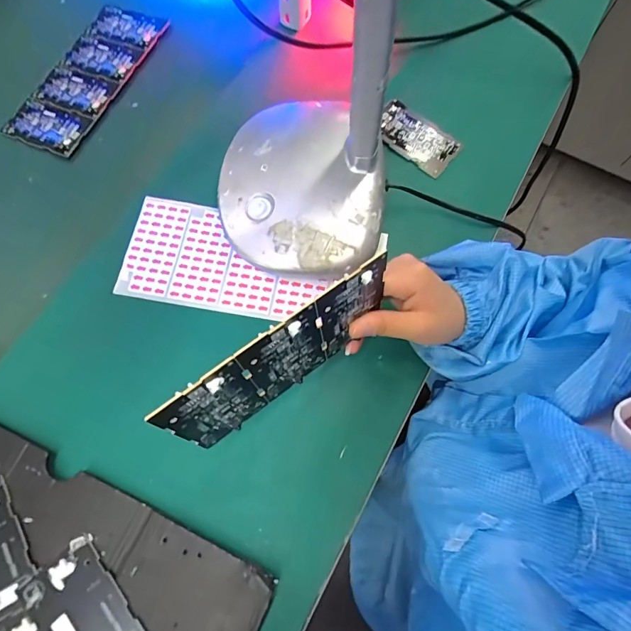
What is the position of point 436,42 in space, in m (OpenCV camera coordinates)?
(0.151, -0.341, 0.495)

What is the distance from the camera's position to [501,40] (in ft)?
1.54

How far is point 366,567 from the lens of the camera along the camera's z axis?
0.47 meters

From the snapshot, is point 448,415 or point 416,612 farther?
point 448,415

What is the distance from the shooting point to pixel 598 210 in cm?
125.9

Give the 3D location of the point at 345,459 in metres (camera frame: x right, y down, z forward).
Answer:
(0.026, 0.124, 0.341)

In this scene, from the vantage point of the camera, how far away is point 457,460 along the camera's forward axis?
0.943ft

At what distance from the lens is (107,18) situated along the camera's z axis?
513 mm

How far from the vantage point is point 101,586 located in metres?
0.30

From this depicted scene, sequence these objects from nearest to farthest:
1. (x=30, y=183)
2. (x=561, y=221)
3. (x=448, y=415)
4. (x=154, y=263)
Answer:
1. (x=448, y=415)
2. (x=154, y=263)
3. (x=30, y=183)
4. (x=561, y=221)

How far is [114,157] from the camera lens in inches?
18.54

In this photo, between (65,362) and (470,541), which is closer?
(470,541)

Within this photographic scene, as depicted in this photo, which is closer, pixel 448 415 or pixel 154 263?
pixel 448 415

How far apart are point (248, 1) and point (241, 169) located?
284 mm

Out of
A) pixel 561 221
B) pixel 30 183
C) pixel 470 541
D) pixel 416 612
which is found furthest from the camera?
pixel 561 221

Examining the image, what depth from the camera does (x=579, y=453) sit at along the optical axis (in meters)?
0.20

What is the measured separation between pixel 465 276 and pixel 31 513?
1.330 feet

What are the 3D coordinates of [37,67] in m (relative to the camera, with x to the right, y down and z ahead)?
(-0.343, -0.306, 0.491)

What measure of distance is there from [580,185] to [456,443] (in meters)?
1.26

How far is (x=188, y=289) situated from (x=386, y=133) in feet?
0.89

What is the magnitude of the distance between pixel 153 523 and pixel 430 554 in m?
0.21

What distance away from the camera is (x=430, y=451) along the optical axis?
12.14 inches

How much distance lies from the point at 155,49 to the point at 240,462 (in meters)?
0.51
